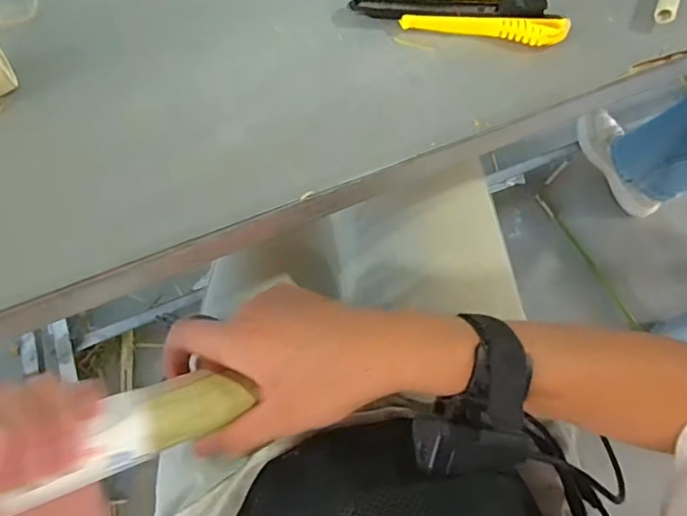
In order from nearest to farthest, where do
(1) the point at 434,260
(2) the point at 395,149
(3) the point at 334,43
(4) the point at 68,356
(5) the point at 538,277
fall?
1. (2) the point at 395,149
2. (3) the point at 334,43
3. (1) the point at 434,260
4. (4) the point at 68,356
5. (5) the point at 538,277

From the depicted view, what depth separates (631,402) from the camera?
0.361m

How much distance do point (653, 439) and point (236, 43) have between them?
0.376 m

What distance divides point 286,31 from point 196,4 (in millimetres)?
77

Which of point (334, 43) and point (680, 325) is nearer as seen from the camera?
point (334, 43)

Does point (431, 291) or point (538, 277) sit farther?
point (538, 277)

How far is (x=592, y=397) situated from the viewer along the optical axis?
363 millimetres

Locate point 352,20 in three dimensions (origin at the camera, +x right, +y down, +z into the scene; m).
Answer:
(0.006, -0.174, 0.355)

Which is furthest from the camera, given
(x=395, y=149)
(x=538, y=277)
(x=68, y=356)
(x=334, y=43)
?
(x=538, y=277)

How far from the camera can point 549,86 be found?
1.092ft

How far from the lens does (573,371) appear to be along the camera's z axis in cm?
36.6

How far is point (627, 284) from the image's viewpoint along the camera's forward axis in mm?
1241

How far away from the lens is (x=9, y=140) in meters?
0.315

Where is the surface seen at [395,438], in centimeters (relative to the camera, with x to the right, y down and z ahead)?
(3.7, 12.7, 40.0)

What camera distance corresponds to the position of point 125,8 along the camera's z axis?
0.357 metres

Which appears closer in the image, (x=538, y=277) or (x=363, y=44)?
(x=363, y=44)

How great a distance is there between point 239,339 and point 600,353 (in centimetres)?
24.1

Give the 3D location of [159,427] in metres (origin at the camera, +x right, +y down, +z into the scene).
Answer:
(-0.099, 0.088, 0.289)

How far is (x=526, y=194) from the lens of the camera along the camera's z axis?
124.8cm

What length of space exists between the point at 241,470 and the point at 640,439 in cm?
28.1

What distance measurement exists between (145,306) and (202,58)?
85.5 centimetres

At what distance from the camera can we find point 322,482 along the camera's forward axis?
1.231 feet

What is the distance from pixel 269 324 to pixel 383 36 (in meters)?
0.211
